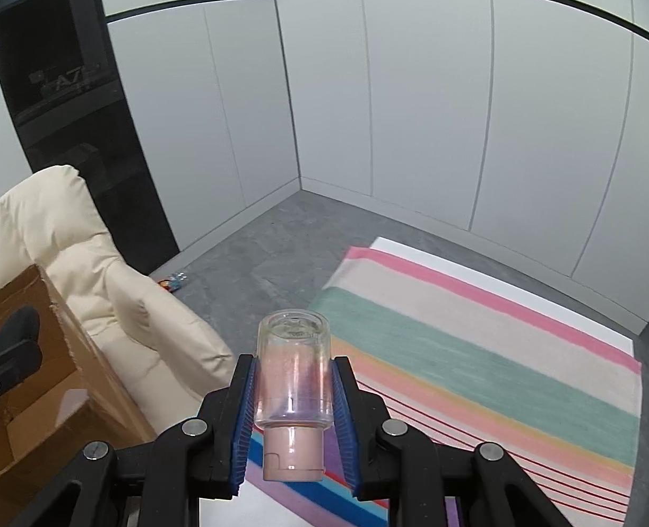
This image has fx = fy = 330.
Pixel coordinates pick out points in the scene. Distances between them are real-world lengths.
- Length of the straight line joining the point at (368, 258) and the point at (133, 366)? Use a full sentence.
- The point at (133, 366) lies at a distance from the point at (368, 258) of about 443mm.
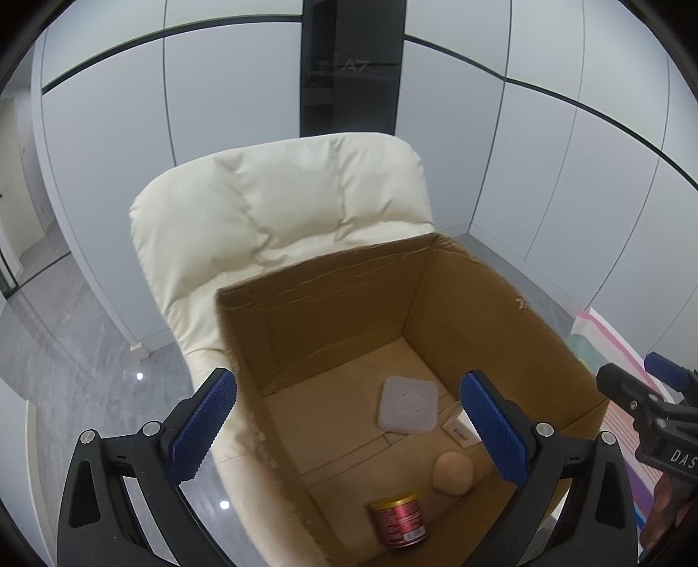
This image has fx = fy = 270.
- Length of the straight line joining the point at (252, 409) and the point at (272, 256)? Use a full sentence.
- The point at (272, 256) lies at a distance from the point at (252, 409) of about 291mm.
